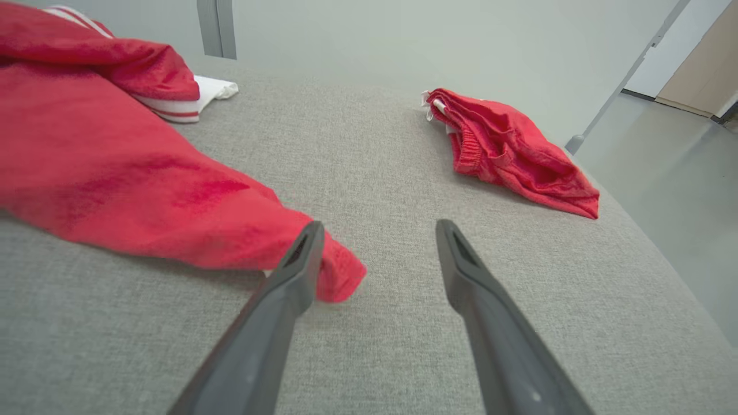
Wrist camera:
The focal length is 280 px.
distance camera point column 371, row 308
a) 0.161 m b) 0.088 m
a)
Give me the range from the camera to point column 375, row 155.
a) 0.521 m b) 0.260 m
b)
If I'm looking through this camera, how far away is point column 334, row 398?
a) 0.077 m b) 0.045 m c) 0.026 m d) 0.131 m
d)
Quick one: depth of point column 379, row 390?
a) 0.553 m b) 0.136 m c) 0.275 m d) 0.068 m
b)
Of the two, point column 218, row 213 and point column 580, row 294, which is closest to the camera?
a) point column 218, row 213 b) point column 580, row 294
a)
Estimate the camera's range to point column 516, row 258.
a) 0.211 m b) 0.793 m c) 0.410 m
a)
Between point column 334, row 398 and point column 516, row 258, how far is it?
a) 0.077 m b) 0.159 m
b)
